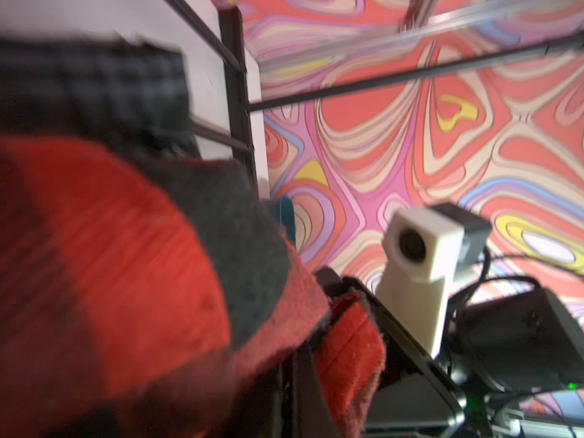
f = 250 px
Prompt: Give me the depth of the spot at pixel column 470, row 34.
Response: 678 mm

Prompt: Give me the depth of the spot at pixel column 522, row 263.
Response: 682 mm

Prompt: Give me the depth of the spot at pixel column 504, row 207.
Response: 681 mm

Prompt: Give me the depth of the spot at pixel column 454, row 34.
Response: 685 mm

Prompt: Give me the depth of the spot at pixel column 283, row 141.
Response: 794 mm

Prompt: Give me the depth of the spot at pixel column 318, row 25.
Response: 644 mm

